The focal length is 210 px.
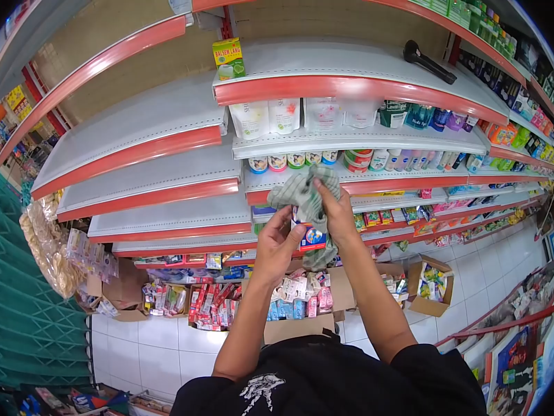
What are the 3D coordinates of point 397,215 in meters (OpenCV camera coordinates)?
(0.573, 0.032, 0.897)

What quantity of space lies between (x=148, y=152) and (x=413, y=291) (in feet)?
4.973

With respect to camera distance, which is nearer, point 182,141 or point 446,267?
point 182,141

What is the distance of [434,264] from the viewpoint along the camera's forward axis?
3.700ft

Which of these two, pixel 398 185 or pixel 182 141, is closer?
pixel 182 141

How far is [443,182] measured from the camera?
68.3 cm

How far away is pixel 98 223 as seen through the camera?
2.652ft

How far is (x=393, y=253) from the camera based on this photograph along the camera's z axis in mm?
1352

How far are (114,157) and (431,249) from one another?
196.7cm

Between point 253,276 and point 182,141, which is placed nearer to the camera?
point 253,276

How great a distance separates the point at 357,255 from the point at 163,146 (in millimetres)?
445

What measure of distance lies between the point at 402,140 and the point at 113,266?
147.8cm

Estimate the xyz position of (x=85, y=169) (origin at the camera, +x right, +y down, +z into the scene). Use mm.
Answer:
(-532, -116, 406)

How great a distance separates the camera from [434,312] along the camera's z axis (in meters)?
0.994

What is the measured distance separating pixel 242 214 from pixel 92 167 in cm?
53.2

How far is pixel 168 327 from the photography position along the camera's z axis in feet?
4.225

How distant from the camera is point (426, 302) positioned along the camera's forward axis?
1025 mm

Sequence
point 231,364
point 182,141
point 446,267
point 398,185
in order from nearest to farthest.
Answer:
1. point 231,364
2. point 182,141
3. point 398,185
4. point 446,267

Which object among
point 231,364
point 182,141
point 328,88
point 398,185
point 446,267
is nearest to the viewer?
point 231,364

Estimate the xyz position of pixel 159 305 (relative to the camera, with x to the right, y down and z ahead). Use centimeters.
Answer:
(-77.8, 64.4, 115.2)

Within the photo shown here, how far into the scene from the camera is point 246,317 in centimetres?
32.2

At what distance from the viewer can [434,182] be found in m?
0.692

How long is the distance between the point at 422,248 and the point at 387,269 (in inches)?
17.98
